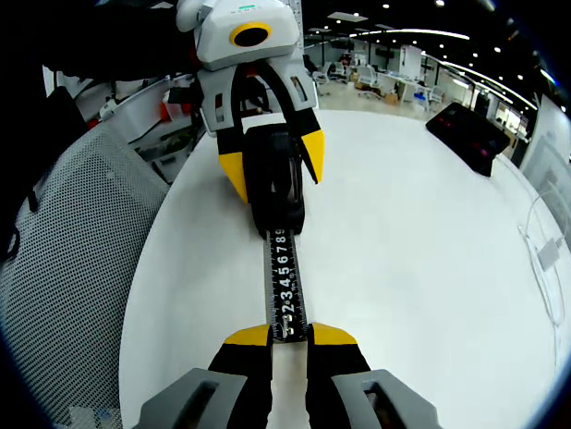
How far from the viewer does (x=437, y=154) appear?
274 mm

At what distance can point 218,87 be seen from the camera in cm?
14.0

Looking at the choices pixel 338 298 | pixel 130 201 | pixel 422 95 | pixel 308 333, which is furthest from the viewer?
pixel 422 95

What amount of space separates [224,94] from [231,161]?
6.3 centimetres

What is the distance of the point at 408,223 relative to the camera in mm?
173

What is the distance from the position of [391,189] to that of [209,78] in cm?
22.7

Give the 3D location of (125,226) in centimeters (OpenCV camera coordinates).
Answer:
(-20.6, 1.2, 18.9)

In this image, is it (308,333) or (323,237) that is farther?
(323,237)

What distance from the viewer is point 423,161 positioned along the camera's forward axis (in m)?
0.25

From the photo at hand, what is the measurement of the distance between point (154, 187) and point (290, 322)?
0.28m

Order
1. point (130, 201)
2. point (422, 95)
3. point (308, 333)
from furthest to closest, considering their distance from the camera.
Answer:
1. point (422, 95)
2. point (130, 201)
3. point (308, 333)

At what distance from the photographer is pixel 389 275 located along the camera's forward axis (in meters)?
0.14

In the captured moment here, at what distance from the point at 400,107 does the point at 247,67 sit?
3.73 meters

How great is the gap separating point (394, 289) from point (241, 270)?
0.13 m

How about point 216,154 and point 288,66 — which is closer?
point 288,66

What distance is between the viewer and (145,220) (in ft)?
0.73

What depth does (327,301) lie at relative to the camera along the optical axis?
0.431 ft

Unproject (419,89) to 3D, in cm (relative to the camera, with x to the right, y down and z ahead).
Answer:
(270.0, -264.2, 267.7)

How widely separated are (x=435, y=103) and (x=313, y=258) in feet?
16.86

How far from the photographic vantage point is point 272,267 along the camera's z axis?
0.478ft

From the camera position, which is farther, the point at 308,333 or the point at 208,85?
the point at 208,85

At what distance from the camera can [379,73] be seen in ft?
9.66

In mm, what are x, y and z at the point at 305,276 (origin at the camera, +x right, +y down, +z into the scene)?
(15, 49, 147)
